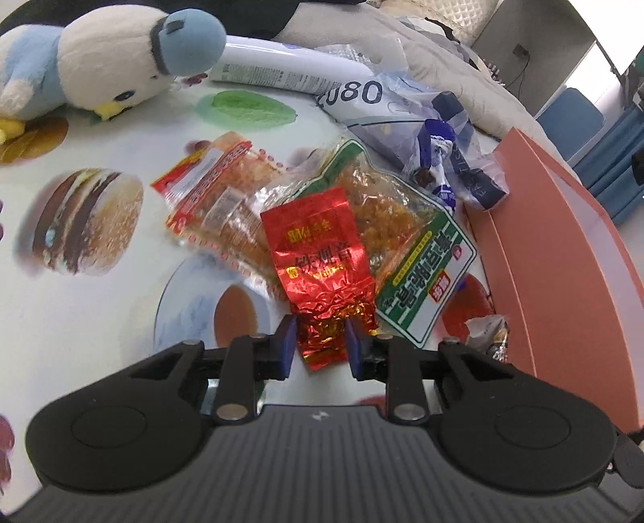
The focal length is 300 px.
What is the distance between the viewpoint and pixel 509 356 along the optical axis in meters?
0.223

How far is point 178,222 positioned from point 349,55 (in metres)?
0.371

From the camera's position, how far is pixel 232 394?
6.6 centimetres

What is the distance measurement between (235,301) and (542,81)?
6.906ft

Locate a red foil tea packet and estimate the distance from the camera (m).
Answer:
(317, 257), 0.172 m

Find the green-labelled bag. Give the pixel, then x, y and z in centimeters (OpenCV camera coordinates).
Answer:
(407,250), at (6.1, -0.2, 21.1)

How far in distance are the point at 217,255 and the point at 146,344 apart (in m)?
0.073

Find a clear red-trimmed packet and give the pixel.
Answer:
(217, 188)

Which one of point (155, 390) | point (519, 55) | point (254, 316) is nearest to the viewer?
point (155, 390)

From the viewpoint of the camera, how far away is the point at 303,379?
162 millimetres

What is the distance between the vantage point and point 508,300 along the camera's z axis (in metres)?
0.244

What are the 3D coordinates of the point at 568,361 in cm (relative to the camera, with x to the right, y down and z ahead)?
(19.1, 8.4, 16.2)

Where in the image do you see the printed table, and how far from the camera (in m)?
[100,322], 0.132 m

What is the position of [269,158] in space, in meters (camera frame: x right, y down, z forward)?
(-0.041, -0.074, 0.228)

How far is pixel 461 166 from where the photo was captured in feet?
0.873

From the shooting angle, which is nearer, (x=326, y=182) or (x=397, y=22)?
(x=326, y=182)

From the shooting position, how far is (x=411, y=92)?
281mm

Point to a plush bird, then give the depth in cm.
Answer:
(108, 60), 15.2 cm

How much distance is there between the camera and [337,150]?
0.704 ft

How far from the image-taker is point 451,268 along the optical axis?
219 mm

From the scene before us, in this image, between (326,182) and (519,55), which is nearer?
(326,182)

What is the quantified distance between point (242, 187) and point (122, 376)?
0.512 ft
